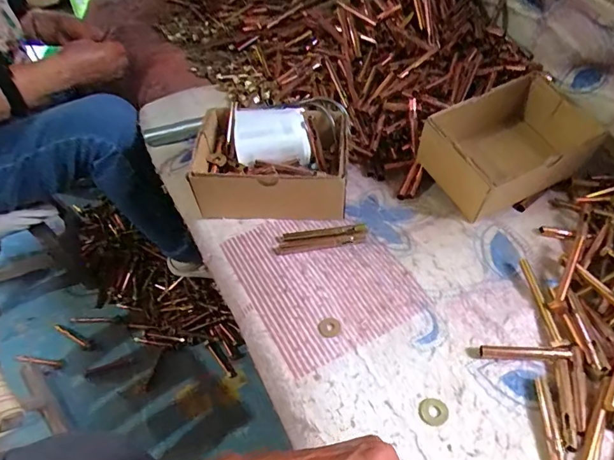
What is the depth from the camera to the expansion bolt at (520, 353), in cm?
40.6
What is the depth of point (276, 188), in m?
0.482
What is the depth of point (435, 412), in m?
0.371
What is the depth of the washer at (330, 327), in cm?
42.3
